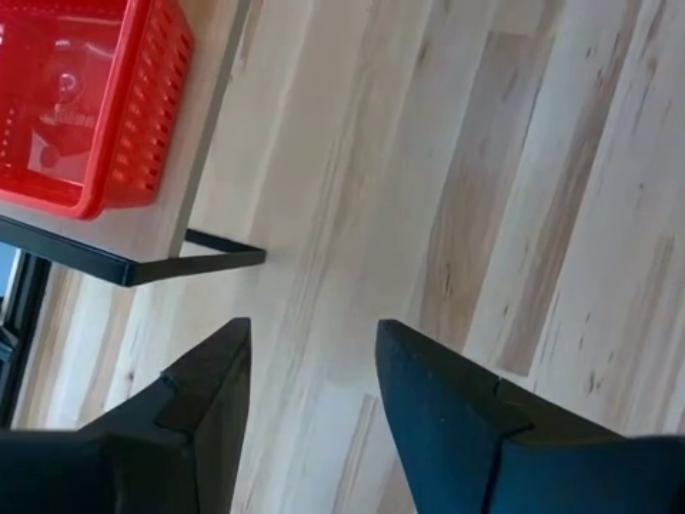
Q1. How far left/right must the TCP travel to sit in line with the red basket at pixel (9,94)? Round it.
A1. Left by 17 cm

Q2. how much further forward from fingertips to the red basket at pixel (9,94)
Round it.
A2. 18 cm

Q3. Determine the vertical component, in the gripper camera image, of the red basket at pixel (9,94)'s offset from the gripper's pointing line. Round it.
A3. Up by 6 cm

